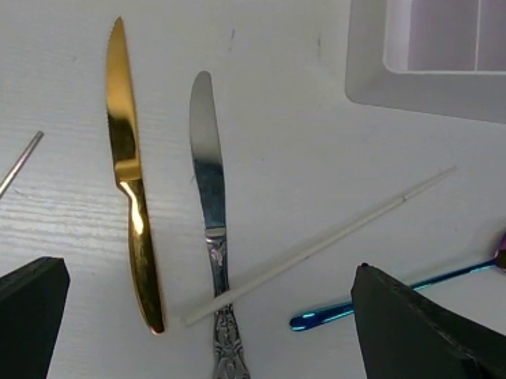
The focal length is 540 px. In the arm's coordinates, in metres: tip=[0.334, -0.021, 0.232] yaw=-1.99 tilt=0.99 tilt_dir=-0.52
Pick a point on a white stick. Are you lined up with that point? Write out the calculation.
White stick: at (263, 277)
Where the gripper would land if it went straight down: (171, 271)
Offset right in the picture ≈ 0.064 m
Offset up in the picture ≈ -0.003 m
Picture right, in the arm's axes = (cos(yaw), sin(yaw)) = (cos(-1.99), sin(-1.99)) = (-0.407, -0.913)
Picture up, in the arm's axes = (-sin(yaw), cos(yaw)) = (0.913, -0.407)
Move = offset right × picture right + offset up × picture up = 0.064 × (-0.407, -0.913) + (-0.003) × (0.913, -0.407) = (-0.029, -0.057) m
Goal = tip + move = (0.334, -0.021) + (-0.029, -0.057) = (0.305, -0.078) m
Distance to move = √((-0.029)² + (-0.057)²) = 0.064 m
Lined up (within 0.02 m)? 0.064 ≥ 0.02, so no
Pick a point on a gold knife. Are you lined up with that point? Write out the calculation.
Gold knife: at (128, 190)
Where the gripper would land if it went straight down: (171, 271)
Offset right in the picture ≈ -0.031 m
Offset up in the picture ≈ 0.054 m
Picture right, in the arm's axes = (cos(yaw), sin(yaw)) = (cos(-1.99), sin(-1.99)) = (-0.407, -0.913)
Picture up, in the arm's axes = (-sin(yaw), cos(yaw)) = (0.913, -0.407)
Move = offset right × picture right + offset up × picture up = -0.031 × (-0.407, -0.913) + 0.054 × (0.913, -0.407) = (0.062, 0.006) m
Goal = tip + move = (0.334, -0.021) + (0.062, 0.006) = (0.396, -0.015) m
Distance to move = √(0.062² + 0.006²) = 0.062 m
Lined up (within 0.02 m)? 0.062 ≥ 0.02, so no
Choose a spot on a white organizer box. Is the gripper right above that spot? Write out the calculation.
White organizer box: at (473, 94)
Where the gripper would land if it went straight down: (171, 271)
Offset right in the picture ≈ 0.190 m
Offset up in the picture ≈ 0.115 m
Picture right, in the arm's axes = (cos(yaw), sin(yaw)) = (cos(-1.99), sin(-1.99)) = (-0.407, -0.913)
Picture up, in the arm's axes = (-sin(yaw), cos(yaw)) = (0.913, -0.407)
Move = offset right × picture right + offset up × picture up = 0.190 × (-0.407, -0.913) + 0.115 × (0.913, -0.407) = (0.028, -0.220) m
Goal = tip + move = (0.334, -0.021) + (0.028, -0.220) = (0.362, -0.241) m
Distance to move = √(0.028² + (-0.220)²) = 0.222 m
Lined up (within 0.02 m)? 0.222 ≥ 0.02, so no
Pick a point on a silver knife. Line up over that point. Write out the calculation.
Silver knife: at (212, 210)
Where the gripper would land if it went straight down: (171, 271)
Offset right in the picture ≈ 0.027 m
Offset up in the picture ≈ 0.042 m
Picture right, in the arm's axes = (cos(yaw), sin(yaw)) = (cos(-1.99), sin(-1.99)) = (-0.407, -0.913)
Picture up, in the arm's axes = (-sin(yaw), cos(yaw)) = (0.913, -0.407)
Move = offset right × picture right + offset up × picture up = 0.027 × (-0.407, -0.913) + 0.042 × (0.913, -0.407) = (0.027, -0.042) m
Goal = tip + move = (0.334, -0.021) + (0.027, -0.042) = (0.361, -0.063) m
Distance to move = √(0.027² + (-0.042)²) = 0.050 m
Lined up before the move (within 0.02 m)? 0.050 ≥ 0.02, so no
